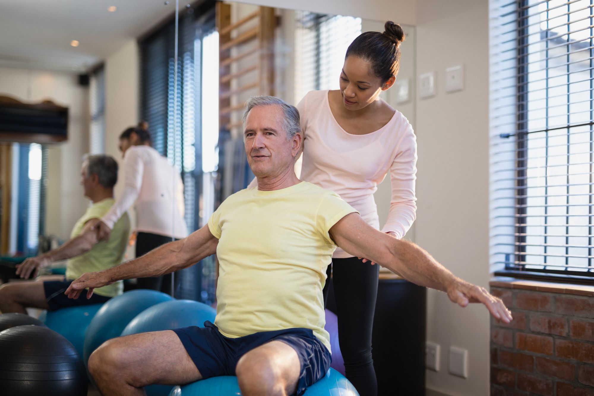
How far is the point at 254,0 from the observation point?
257 cm

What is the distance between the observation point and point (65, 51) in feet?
11.0

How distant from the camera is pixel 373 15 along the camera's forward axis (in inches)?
111

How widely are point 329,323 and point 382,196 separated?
0.66 m

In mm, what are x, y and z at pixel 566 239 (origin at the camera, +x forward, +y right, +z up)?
(2396, 1163, -178)

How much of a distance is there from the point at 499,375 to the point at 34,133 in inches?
118

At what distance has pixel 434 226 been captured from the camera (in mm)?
2838

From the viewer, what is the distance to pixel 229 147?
3680 millimetres

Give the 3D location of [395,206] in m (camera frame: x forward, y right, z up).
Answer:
(1.86, 0.33, -0.03)

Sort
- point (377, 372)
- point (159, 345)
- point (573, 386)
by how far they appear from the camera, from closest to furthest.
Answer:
point (159, 345)
point (573, 386)
point (377, 372)

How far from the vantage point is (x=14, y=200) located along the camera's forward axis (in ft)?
11.1

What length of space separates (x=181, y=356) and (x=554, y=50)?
2.03 metres

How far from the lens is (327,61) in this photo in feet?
11.1

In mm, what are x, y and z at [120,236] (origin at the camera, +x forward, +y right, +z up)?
(3277, -1039, -224)

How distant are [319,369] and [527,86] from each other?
175 cm

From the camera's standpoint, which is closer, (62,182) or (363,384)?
(363,384)

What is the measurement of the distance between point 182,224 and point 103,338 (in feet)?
2.83

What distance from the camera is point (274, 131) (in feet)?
5.63

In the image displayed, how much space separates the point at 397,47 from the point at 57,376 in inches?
63.6

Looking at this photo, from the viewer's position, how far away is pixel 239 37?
3838mm

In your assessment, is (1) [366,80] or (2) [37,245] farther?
(2) [37,245]

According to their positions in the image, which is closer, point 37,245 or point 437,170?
point 437,170

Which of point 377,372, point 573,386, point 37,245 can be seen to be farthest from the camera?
point 37,245
